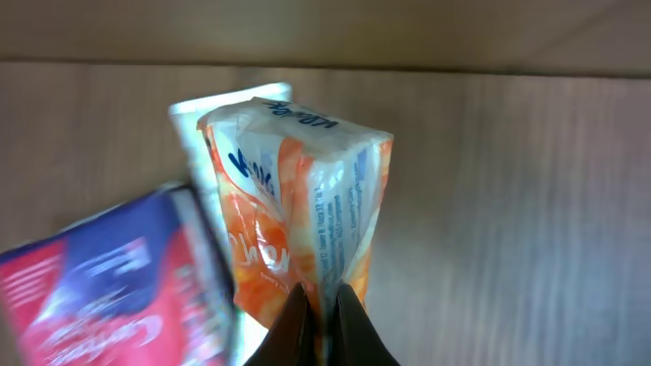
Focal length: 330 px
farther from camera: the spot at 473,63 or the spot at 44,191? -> the spot at 44,191
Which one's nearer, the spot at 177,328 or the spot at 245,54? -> the spot at 177,328
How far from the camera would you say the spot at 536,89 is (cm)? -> 21.5 centimetres
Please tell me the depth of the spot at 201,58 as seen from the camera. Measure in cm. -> 24.0 centimetres
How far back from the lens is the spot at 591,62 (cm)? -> 20.2 centimetres
